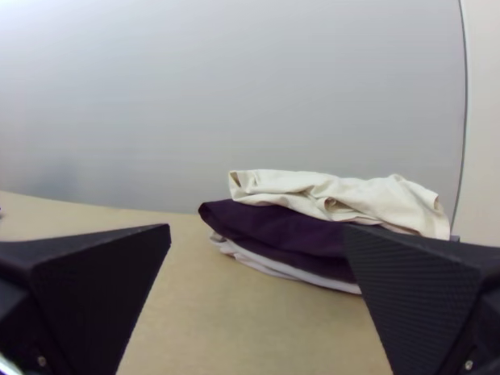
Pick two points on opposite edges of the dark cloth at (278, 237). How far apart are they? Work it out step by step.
Real span ≈ 6.9 cm
Opposite edges: (273, 259), (286, 208)
Span in pixels = √((286 - 273)² + (259 - 208)²) = 53 px
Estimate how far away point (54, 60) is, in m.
0.64
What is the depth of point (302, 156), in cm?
67.5
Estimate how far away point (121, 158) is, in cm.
68.9
